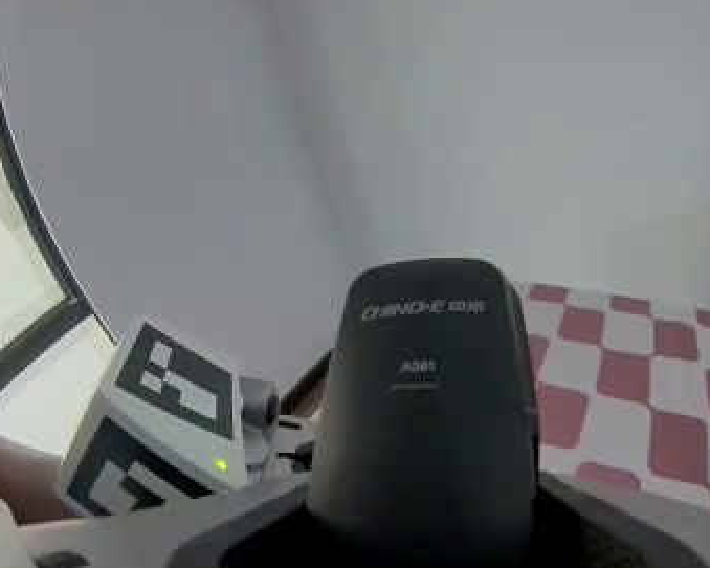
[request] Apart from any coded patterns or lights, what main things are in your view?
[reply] A black device, a white box, a checked surface and a plain wall
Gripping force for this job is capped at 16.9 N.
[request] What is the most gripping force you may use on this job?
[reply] 16.9 N
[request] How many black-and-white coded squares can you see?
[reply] You can see two of them.
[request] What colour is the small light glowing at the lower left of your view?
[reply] Yellow-green
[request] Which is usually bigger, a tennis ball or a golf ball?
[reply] A tennis ball
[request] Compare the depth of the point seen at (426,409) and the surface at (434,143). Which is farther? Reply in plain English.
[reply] My answer is the surface at (434,143).
